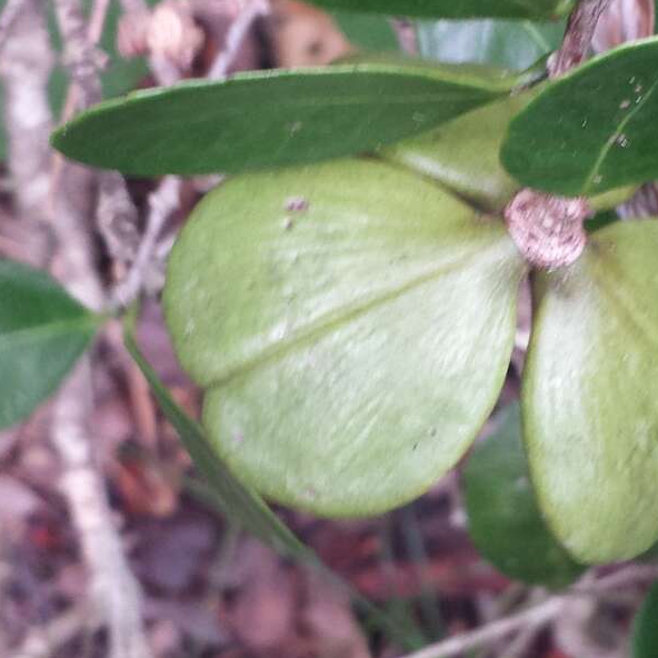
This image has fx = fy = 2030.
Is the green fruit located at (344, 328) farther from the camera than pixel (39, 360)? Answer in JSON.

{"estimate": false}

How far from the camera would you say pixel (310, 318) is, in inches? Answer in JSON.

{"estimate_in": 9.0}

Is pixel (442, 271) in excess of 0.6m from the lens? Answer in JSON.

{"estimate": false}

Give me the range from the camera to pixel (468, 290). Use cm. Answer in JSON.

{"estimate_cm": 23.1}

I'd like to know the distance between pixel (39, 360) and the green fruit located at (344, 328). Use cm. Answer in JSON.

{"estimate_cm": 12.0}

